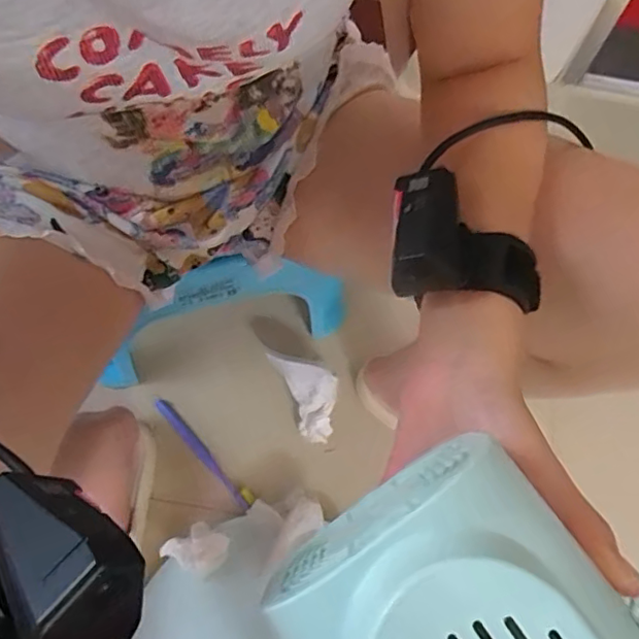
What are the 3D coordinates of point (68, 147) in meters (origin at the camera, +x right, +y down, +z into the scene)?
(-0.169, -0.115, 0.397)

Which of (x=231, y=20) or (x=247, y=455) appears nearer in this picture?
(x=231, y=20)

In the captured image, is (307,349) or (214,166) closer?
(214,166)

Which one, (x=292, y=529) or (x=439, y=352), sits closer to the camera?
(x=439, y=352)

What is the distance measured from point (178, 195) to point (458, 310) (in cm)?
24.1

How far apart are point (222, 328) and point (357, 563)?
0.65 m

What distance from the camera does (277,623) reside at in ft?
0.63

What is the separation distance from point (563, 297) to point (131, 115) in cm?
28.6

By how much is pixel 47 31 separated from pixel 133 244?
23.6 centimetres

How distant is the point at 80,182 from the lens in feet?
1.44

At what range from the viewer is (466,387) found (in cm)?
28.0

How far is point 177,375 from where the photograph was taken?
30.29 inches

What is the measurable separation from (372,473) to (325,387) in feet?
0.40

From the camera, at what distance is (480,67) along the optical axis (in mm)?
366

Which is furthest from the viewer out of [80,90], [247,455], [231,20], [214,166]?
[247,455]

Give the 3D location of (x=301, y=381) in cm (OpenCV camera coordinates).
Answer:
(-2.3, 7.8, 73.6)

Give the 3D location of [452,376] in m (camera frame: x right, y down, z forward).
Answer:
(0.065, 0.028, 0.288)

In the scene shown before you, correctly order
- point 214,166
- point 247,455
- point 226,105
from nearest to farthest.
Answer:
point 226,105, point 214,166, point 247,455

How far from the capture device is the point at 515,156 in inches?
13.65

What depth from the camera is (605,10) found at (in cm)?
85.5

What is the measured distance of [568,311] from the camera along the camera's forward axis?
35.3cm

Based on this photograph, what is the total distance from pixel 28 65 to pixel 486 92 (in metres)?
0.25

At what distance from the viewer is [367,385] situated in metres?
0.76
